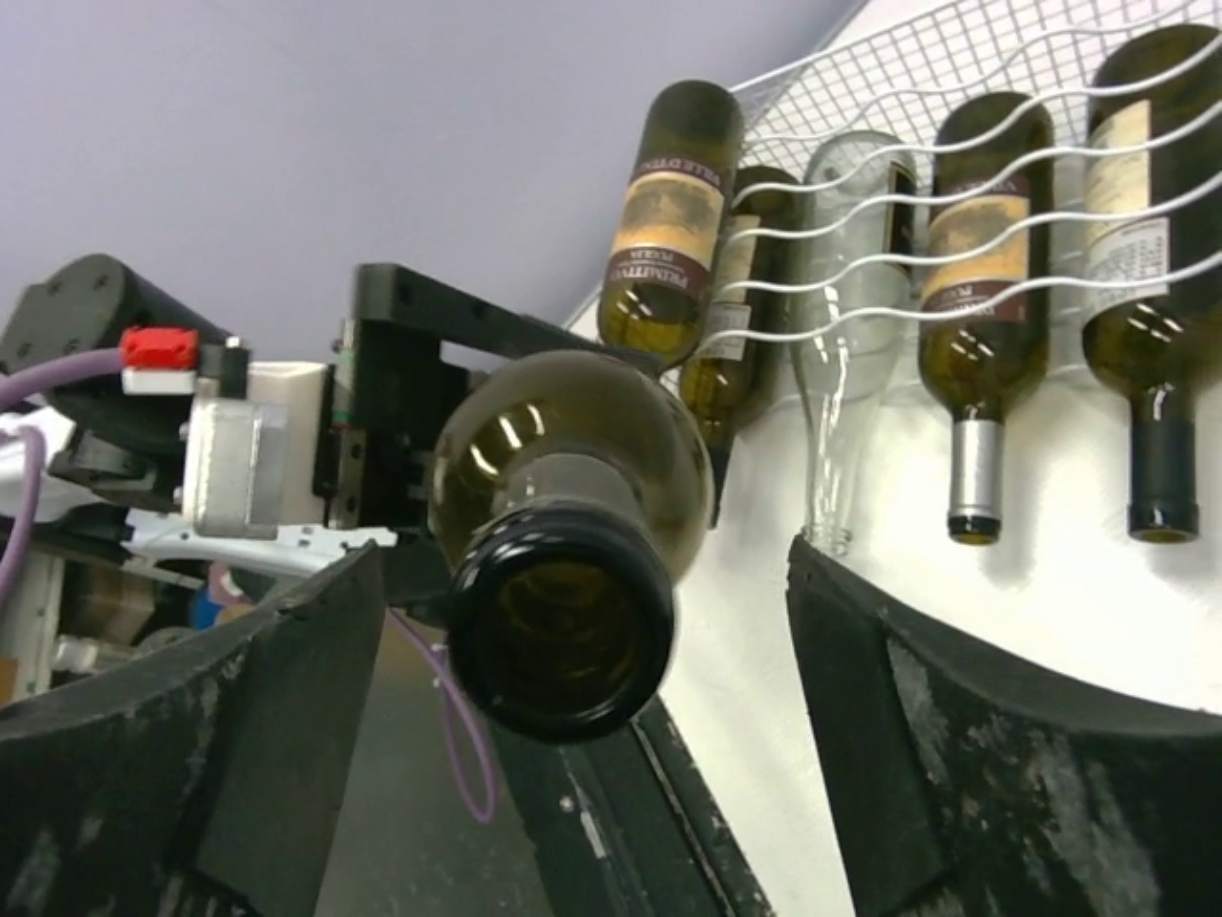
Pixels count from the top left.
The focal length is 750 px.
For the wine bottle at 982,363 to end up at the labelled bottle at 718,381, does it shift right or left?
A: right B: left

B

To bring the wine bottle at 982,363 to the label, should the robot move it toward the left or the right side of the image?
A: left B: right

A

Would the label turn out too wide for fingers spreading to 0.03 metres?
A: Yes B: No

A

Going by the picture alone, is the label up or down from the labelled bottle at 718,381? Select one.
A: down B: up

B

